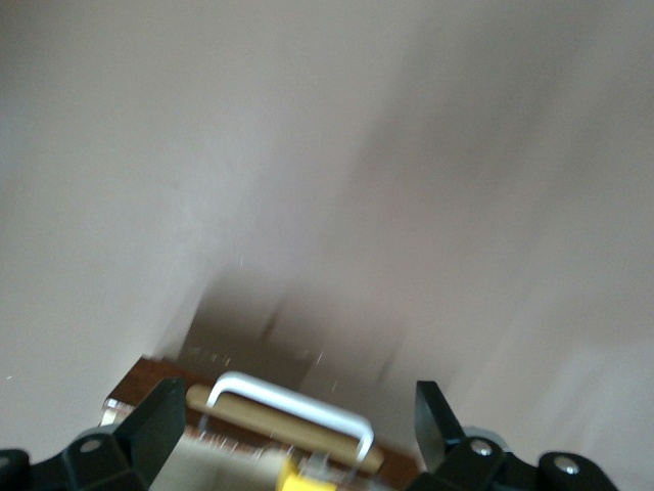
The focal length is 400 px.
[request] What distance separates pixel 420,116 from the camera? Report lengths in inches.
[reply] Approximately 18.1 inches.
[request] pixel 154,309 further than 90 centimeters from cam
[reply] no
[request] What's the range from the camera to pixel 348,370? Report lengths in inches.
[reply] It's roughly 21.4 inches from the lens.
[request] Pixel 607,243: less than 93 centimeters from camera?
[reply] yes
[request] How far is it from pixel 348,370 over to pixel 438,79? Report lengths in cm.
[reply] About 38.6 centimeters apart.
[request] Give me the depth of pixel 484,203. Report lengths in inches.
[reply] I'd say 19.2 inches.
